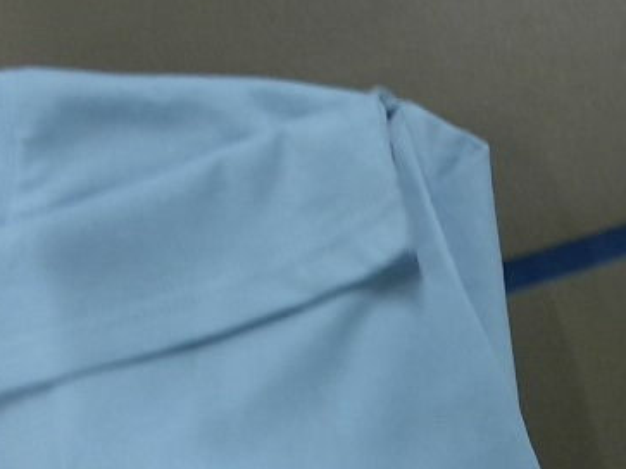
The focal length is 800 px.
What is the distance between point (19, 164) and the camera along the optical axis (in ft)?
0.93

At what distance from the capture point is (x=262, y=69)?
272 millimetres

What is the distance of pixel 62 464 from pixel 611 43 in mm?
219

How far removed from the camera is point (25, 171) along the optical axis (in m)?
0.28

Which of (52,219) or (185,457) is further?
(52,219)

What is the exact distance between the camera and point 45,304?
0.905 feet

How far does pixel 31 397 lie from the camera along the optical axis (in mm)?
276

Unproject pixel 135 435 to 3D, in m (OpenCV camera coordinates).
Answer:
(-0.056, 0.064, 0.262)

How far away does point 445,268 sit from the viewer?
0.24 metres

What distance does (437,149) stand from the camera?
0.24 meters

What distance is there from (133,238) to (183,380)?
1.92 inches

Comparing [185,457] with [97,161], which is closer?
[185,457]

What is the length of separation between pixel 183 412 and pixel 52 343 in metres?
0.05

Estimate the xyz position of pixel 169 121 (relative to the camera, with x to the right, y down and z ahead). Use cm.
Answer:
(-4.7, -3.7, 27.1)

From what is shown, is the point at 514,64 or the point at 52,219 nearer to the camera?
the point at 514,64

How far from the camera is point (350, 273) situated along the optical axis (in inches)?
9.66

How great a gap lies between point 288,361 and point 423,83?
9.8 cm

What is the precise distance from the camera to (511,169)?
242mm

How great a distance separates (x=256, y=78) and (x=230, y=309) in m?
0.08

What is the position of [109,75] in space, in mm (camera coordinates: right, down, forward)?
(-70, -56, 288)

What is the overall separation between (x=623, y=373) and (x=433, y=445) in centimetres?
6.0
